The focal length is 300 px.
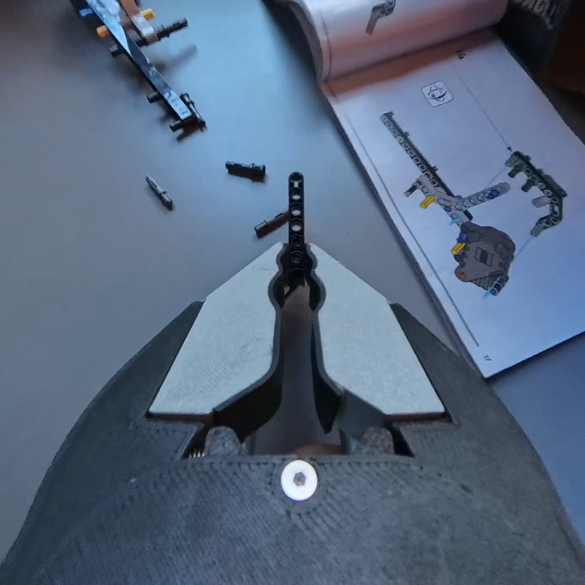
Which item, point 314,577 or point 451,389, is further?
point 451,389

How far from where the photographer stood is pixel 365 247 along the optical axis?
167 mm

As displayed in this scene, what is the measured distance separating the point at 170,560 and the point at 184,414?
0.083 ft

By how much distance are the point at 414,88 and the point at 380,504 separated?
22.4 cm

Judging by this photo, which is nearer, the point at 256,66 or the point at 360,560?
the point at 360,560

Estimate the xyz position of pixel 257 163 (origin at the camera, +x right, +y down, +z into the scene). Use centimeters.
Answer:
(-2.1, -8.2, 18.3)

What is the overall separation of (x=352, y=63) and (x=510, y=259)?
149 mm

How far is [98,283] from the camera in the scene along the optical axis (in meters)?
0.17

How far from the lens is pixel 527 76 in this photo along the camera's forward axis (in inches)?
7.17

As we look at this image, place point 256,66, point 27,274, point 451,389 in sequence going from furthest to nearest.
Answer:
point 256,66 > point 27,274 > point 451,389

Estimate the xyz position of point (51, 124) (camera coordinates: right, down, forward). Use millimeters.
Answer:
(-161, -114, 197)

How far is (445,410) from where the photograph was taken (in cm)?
6.6

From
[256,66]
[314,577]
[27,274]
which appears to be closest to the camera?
[314,577]

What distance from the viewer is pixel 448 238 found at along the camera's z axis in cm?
16.3

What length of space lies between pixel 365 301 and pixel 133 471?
0.07 m

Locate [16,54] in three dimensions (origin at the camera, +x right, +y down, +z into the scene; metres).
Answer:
(-0.201, -0.175, 0.212)

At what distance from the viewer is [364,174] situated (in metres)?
0.18

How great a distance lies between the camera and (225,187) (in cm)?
18.0

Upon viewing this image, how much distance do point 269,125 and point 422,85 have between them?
0.336 ft

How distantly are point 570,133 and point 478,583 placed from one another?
23.8 cm

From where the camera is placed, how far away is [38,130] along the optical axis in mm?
196

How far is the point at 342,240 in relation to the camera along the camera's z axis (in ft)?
0.55

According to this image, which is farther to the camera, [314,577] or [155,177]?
[155,177]
